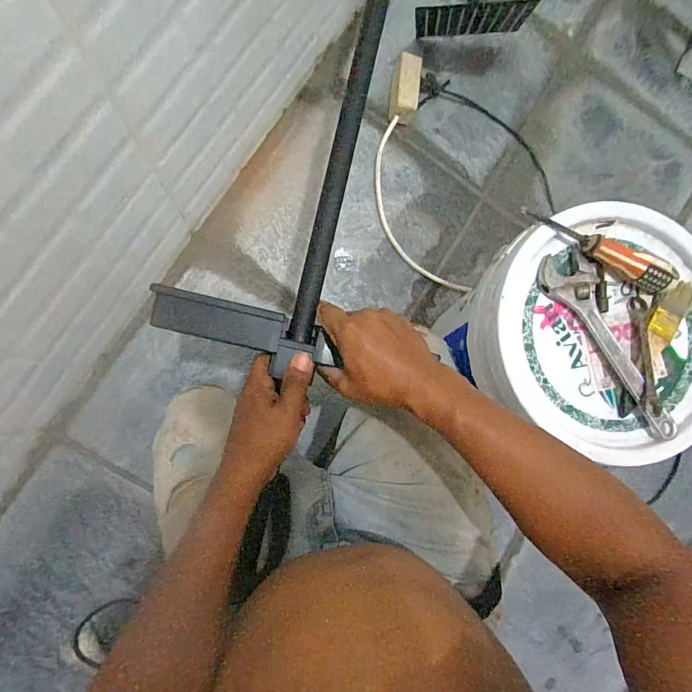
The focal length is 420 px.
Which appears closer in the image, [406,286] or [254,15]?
[254,15]

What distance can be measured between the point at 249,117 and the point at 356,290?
1.063 feet

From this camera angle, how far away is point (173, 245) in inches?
27.78

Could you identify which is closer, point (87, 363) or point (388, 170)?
point (87, 363)

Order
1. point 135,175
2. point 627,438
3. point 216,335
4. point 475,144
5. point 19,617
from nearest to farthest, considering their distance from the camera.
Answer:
point 216,335 → point 627,438 → point 135,175 → point 19,617 → point 475,144

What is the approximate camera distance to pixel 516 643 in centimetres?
71.2

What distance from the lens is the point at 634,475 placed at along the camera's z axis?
2.580 ft

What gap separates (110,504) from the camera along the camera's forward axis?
67.1 centimetres

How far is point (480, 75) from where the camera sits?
877 mm

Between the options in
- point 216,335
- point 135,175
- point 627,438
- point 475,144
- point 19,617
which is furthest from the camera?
point 475,144

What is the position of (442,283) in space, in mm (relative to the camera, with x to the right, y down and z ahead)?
(182, -115, 788)

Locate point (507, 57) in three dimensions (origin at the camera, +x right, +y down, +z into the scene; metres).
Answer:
(0.331, -0.582, 0.882)

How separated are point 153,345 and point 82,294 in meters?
0.165

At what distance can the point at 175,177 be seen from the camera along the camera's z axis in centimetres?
61.2

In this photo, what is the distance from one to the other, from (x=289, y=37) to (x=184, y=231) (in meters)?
0.336

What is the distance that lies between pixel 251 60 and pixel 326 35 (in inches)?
8.74

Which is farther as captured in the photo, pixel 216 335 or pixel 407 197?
pixel 407 197

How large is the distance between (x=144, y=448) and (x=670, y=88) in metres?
1.262

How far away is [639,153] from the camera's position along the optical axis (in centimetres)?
86.7

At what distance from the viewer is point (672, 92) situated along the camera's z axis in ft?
2.944

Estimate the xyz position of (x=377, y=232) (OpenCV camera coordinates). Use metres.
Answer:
(0.060, -0.208, 0.794)

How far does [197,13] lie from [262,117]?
0.259m

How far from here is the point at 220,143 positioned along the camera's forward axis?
66.5cm
